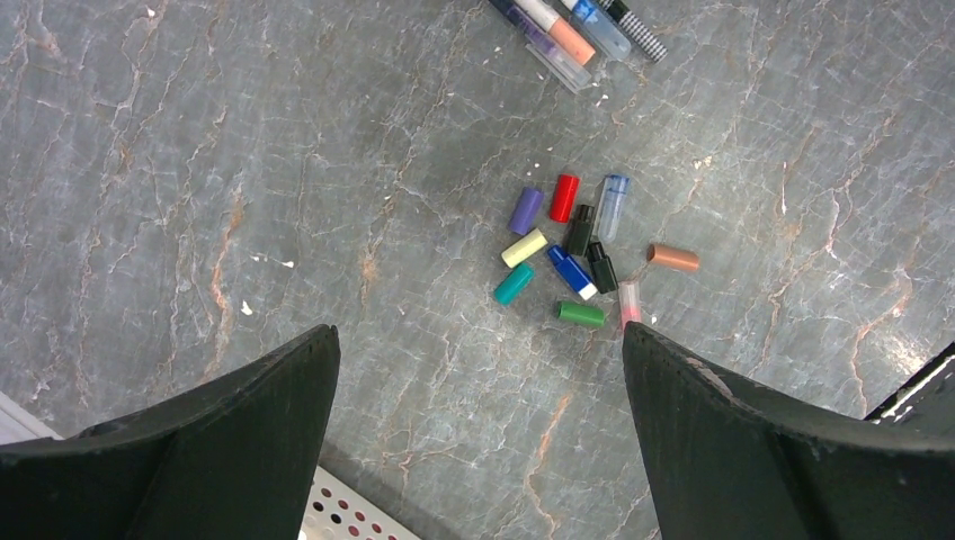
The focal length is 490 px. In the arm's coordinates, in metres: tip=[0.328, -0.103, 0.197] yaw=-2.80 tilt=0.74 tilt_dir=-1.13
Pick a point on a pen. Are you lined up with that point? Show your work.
Pen: at (545, 50)
Spot straight below the gripper: (504, 260)
Error right in the picture ≈ 0.026 m
Error up in the picture ≈ 0.132 m
Picture right, in the arm's axes = (cos(yaw), sin(yaw)) = (cos(-2.80), sin(-2.80)) = (-0.942, -0.335)
Picture up, in the arm's axes = (-sin(yaw), cos(yaw)) = (0.335, -0.942)
Move = error right × picture right + error up × picture up = 0.026 × (-0.942, -0.335) + 0.132 × (0.335, -0.942) = (0.020, -0.133) m
Target = tip + move = (0.328, -0.103) + (0.020, -0.133) = (0.348, -0.236) m
Distance to move = √(0.020² + (-0.133)²) = 0.134 m
Lined up (within 0.02 m)? 0.134 ≥ 0.02, so no
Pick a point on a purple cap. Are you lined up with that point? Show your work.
Purple cap: at (532, 197)
Spot straight below the gripper: (504, 260)
Error right in the picture ≈ 0.018 m
Error up in the picture ≈ 0.041 m
Picture right, in the arm's axes = (cos(yaw), sin(yaw)) = (cos(-2.80), sin(-2.80)) = (-0.942, -0.335)
Picture up, in the arm's axes = (-sin(yaw), cos(yaw)) = (0.335, -0.942)
Move = error right × picture right + error up × picture up = 0.018 × (-0.942, -0.335) + 0.041 × (0.335, -0.942) = (-0.003, -0.045) m
Target = tip + move = (0.328, -0.103) + (-0.003, -0.045) = (0.325, -0.148) m
Distance to move = √((-0.003)² + (-0.045)²) = 0.045 m
Lined up (within 0.02 m)? 0.045 ≥ 0.02, so no
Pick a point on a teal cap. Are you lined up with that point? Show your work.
Teal cap: at (511, 286)
Spot straight below the gripper: (504, 260)
Error right in the picture ≈ 0.006 m
Error up in the picture ≈ -0.017 m
Picture right, in the arm's axes = (cos(yaw), sin(yaw)) = (cos(-2.80), sin(-2.80)) = (-0.942, -0.335)
Picture up, in the arm's axes = (-sin(yaw), cos(yaw)) = (0.335, -0.942)
Move = error right × picture right + error up × picture up = 0.006 × (-0.942, -0.335) + (-0.017) × (0.335, -0.942) = (-0.011, 0.014) m
Target = tip + move = (0.328, -0.103) + (-0.011, 0.014) = (0.317, -0.089) m
Distance to move = √((-0.011)² + 0.014²) = 0.018 m
Lined up (within 0.02 m)? 0.018 < 0.02, so yes
